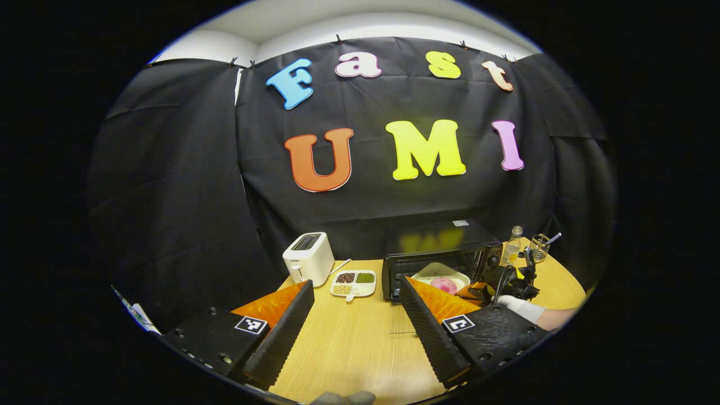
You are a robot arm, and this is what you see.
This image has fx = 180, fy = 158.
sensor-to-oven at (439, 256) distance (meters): 0.376
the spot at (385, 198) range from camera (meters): 0.716
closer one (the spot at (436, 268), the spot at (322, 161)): spot at (436, 268)
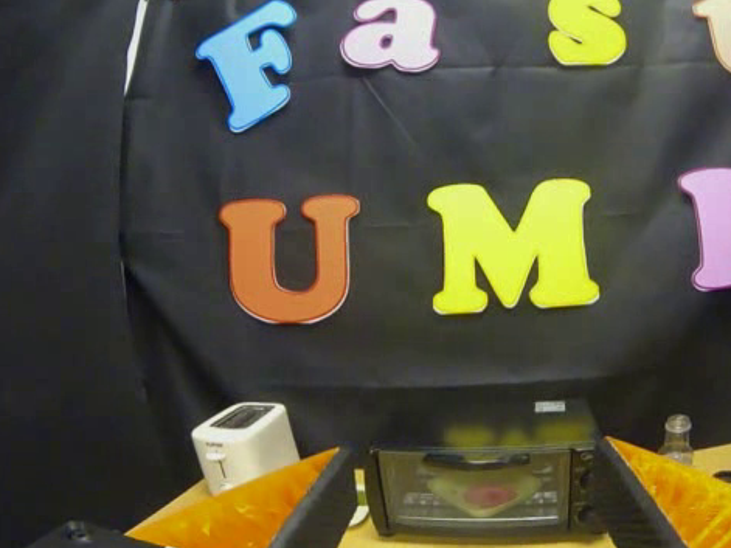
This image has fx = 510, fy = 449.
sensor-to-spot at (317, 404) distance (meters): 0.973
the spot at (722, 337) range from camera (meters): 0.802
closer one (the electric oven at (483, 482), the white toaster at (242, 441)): electric oven
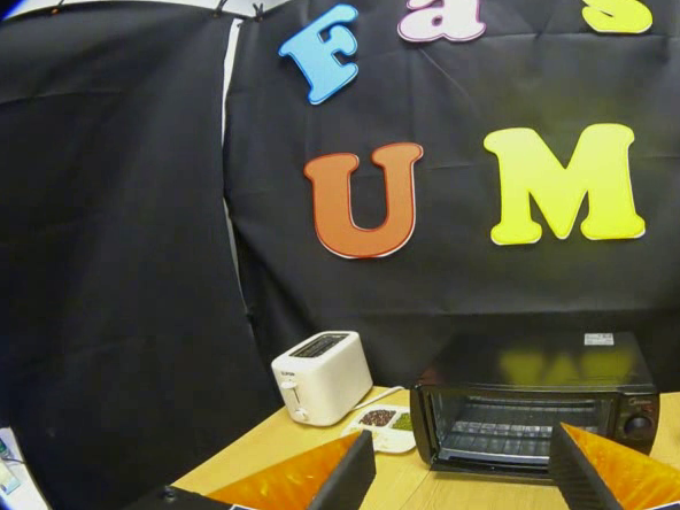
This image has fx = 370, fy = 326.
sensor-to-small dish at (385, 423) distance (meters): 0.600
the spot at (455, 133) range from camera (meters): 0.736
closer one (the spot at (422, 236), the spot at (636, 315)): spot at (636, 315)
